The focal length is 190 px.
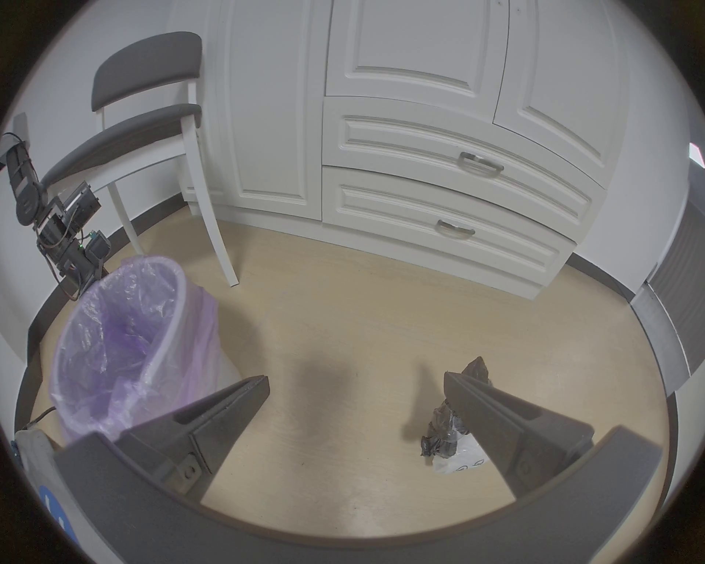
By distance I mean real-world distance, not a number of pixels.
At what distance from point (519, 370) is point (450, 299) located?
0.27 meters

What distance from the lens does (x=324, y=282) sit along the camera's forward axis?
0.52m

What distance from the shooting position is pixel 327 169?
0.48 m

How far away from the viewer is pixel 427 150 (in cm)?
37.6

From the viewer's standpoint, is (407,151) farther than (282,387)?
Yes

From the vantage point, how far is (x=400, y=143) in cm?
38.5

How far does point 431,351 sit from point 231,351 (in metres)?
0.43

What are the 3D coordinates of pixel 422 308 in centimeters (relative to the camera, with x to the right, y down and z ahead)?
(18.5, 6.8, 48.3)

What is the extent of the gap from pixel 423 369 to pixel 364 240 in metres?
0.42

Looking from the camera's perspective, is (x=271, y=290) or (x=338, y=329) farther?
(x=271, y=290)

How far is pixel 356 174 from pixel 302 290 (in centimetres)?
34.2

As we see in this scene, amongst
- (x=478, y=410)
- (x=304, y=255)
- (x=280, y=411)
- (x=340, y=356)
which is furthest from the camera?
(x=304, y=255)

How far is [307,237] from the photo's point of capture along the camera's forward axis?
0.68 meters

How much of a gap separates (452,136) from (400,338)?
47.7 cm

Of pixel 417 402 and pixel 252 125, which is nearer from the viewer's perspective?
pixel 417 402

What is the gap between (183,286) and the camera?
155mm

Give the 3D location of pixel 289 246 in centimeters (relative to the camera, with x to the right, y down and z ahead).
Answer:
(-21.7, -12.6, 63.8)

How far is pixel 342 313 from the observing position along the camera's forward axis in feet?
1.48

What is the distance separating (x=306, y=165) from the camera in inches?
19.27

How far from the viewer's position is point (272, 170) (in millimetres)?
526

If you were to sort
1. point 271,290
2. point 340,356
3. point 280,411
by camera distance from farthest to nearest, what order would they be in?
1. point 271,290
2. point 340,356
3. point 280,411

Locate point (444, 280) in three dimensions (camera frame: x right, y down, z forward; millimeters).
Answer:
(294, -7, 573)

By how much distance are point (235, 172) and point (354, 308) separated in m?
0.63
